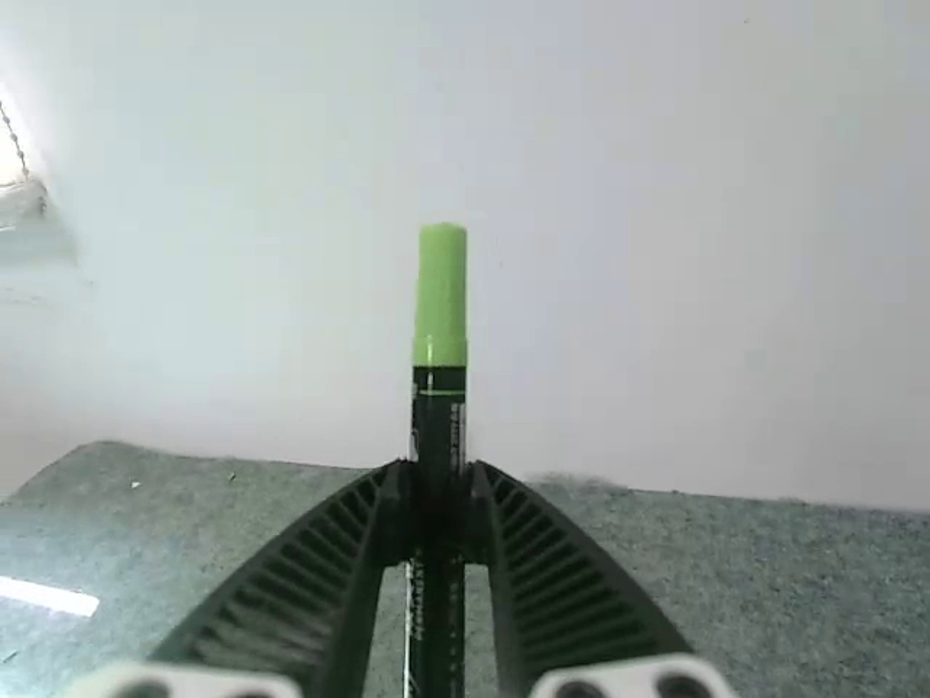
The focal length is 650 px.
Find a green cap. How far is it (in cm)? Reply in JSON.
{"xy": [441, 342], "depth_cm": 12.8}
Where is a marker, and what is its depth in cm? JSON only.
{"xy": [433, 675], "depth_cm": 12.6}
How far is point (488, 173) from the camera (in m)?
0.393
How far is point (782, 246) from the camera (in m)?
0.360
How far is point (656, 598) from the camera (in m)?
0.387
